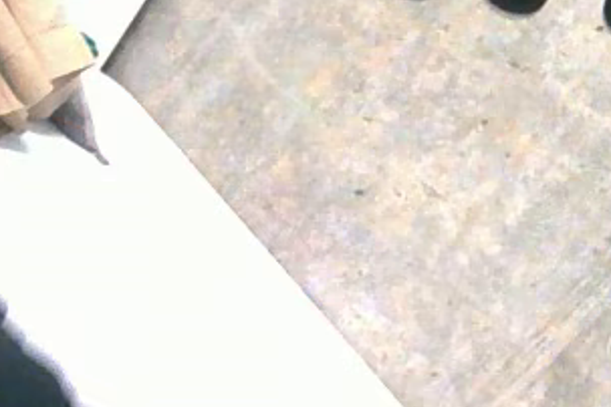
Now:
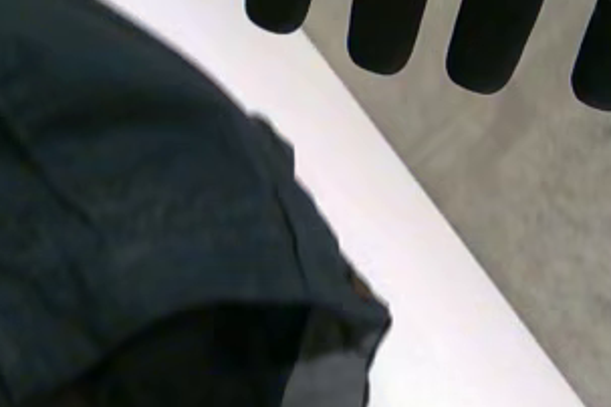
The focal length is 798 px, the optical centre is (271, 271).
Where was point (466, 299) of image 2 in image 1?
out of view
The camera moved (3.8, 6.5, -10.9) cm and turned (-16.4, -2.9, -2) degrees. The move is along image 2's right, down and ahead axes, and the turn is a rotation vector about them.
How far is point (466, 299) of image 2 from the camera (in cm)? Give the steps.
Same point in image 1: out of view, so can't triangulate
Depth ≈ 63.7 cm
